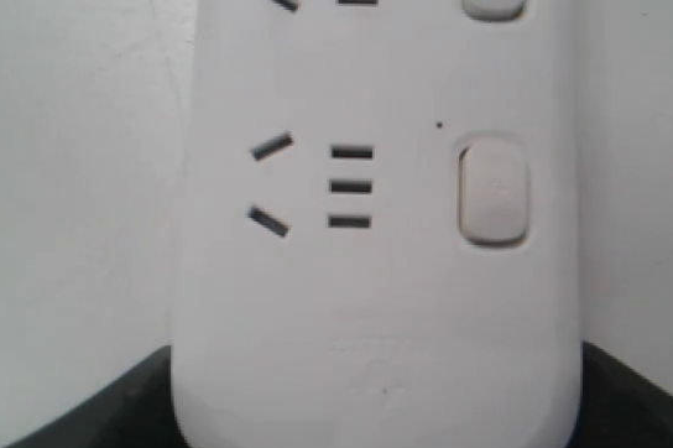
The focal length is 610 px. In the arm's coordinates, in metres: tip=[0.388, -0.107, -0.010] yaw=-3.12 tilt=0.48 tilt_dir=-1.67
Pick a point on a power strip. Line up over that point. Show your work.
Power strip: at (374, 290)
Where the gripper would land: (378, 412)
Error right in the picture ≈ -0.003 m
Error up in the picture ≈ 0.023 m
Picture right, in the arm's axes = (cos(yaw), sin(yaw)) = (cos(-3.12), sin(-3.12)) = (-1.000, -0.022)
Picture up, in the arm's axes = (-sin(yaw), cos(yaw)) = (0.022, -1.000)
Move = error right · picture right + error up · picture up = -0.003 · (-1.000, -0.022) + 0.023 · (0.022, -1.000) = (0.004, -0.023) m
Goal = tip + move = (0.388, -0.107) + (0.004, -0.023) = (0.392, -0.130) m
Length of the move = √(0.004² + (-0.023)²) = 0.023 m
Lined up to begin with (within 0.02 m)? 0.023 ≥ 0.02, so no
